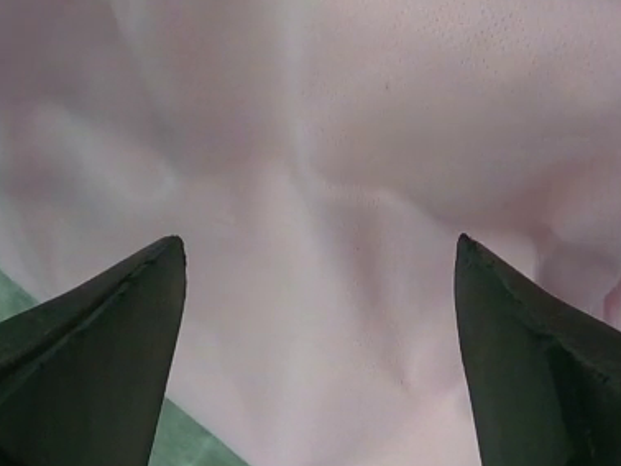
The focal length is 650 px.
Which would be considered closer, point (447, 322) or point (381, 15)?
point (381, 15)

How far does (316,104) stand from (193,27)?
4.7cm

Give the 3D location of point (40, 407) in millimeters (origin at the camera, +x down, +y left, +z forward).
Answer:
(21, 33, 82)

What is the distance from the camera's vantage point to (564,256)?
144 millimetres

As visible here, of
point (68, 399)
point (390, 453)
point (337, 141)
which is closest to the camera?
point (68, 399)

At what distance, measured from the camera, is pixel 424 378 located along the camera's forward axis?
7.56 inches

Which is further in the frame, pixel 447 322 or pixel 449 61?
pixel 447 322

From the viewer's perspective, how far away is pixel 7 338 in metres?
0.09

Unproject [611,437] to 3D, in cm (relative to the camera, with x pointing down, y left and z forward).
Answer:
(1.9, -2.9, 6.2)

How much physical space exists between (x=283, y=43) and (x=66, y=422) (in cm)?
11.0

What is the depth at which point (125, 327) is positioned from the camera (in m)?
0.11

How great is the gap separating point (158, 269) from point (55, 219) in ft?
0.46

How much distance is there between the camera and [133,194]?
227 millimetres

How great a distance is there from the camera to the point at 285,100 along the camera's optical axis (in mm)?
175

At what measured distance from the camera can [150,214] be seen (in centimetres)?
22.7

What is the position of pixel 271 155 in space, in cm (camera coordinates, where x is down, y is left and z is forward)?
(-2.3, 1.1, 18.8)

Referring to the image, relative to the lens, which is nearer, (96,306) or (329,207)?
(96,306)

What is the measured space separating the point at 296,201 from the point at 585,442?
12.8 centimetres

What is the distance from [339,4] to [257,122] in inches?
1.94

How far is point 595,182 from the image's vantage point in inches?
5.30

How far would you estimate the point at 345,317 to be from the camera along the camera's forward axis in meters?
0.19

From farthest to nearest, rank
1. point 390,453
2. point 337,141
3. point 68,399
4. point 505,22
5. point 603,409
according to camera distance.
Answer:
point 390,453, point 337,141, point 505,22, point 68,399, point 603,409
